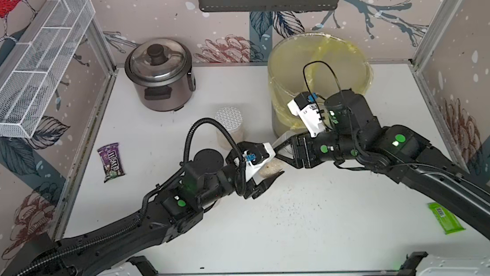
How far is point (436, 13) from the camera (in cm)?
110.2
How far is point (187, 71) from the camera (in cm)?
101.3
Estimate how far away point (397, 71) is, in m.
1.21
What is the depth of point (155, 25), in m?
1.15
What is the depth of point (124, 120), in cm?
108.9
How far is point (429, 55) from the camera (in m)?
1.21
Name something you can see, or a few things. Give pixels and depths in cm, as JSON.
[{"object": "clear plastic jar lid", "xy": [352, 200], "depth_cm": 89.9}, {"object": "white wire mesh shelf", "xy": [70, 13], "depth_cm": 95.1}, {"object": "silver rice cooker", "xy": [160, 69], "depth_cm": 98.2}, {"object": "purple M&M's candy packet", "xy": [110, 154], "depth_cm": 97.7}]
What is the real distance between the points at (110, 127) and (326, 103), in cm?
78.1
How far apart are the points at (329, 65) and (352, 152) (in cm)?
16.7
